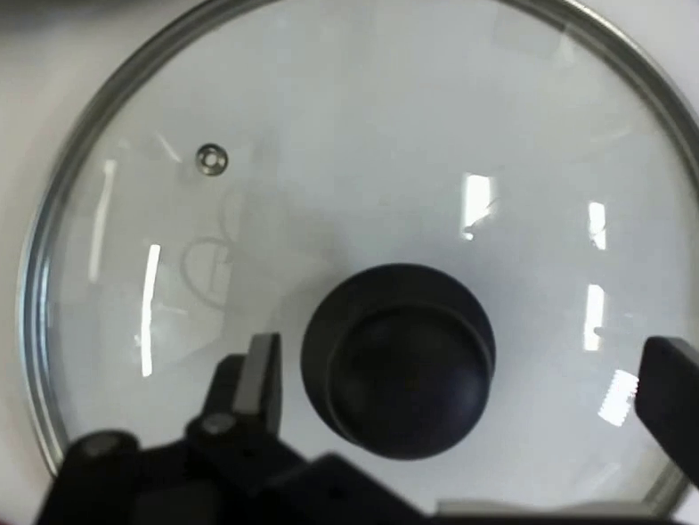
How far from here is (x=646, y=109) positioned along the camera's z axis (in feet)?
0.772

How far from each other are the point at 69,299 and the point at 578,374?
188 millimetres

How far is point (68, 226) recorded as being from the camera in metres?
0.227

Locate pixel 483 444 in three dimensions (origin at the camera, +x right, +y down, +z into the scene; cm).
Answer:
(5.1, 6.9, 24.7)

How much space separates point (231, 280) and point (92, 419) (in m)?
0.072

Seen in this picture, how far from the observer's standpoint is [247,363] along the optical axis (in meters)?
0.142

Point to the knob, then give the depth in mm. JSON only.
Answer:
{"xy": [401, 365], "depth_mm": 192}

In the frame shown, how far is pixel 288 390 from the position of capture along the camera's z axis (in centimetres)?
24.0

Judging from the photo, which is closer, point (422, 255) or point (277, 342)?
point (277, 342)

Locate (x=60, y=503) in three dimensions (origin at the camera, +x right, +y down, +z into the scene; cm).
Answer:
(-4.2, 3.5, 9.3)

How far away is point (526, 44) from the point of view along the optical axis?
23.1cm

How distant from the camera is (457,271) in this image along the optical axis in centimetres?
23.8

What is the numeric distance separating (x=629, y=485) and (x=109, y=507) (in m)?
0.218

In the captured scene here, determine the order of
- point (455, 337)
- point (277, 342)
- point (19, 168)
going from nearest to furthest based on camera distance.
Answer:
1. point (277, 342)
2. point (455, 337)
3. point (19, 168)

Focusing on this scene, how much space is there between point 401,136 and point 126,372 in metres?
0.130

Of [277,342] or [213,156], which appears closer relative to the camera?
[277,342]

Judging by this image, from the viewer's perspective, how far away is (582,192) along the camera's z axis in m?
0.238

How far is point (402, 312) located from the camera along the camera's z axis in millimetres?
199
